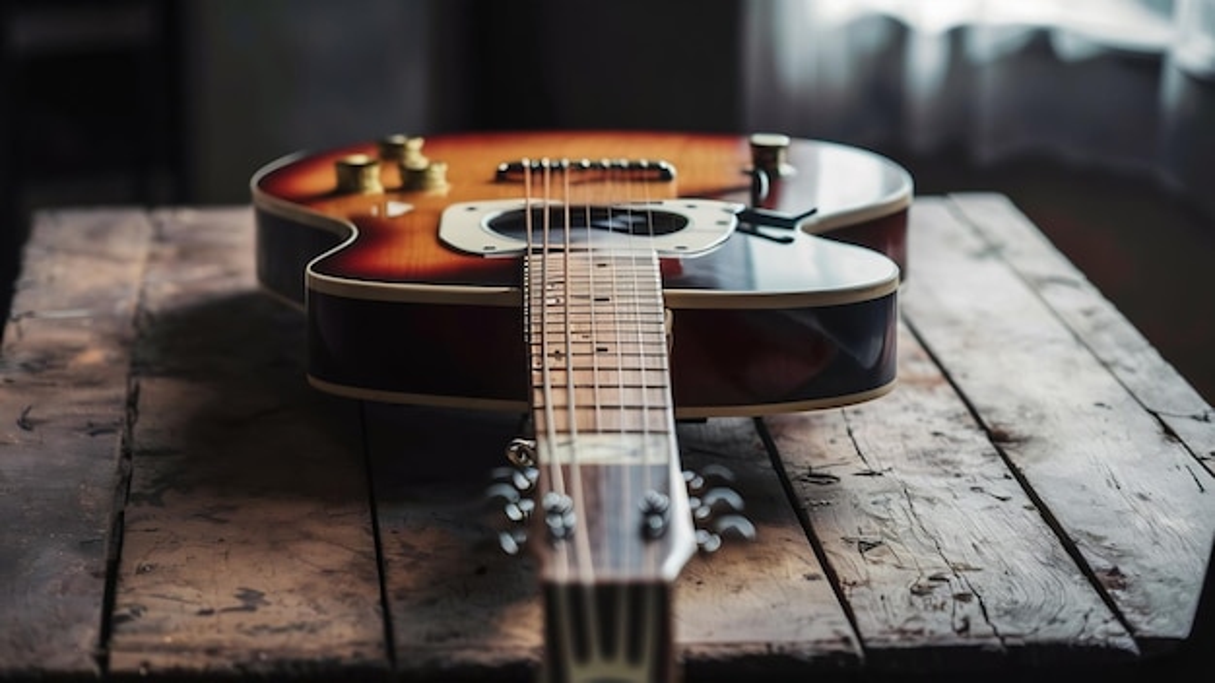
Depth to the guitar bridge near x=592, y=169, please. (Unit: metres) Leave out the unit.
1.641
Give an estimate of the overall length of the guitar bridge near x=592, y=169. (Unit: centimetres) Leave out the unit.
10.5
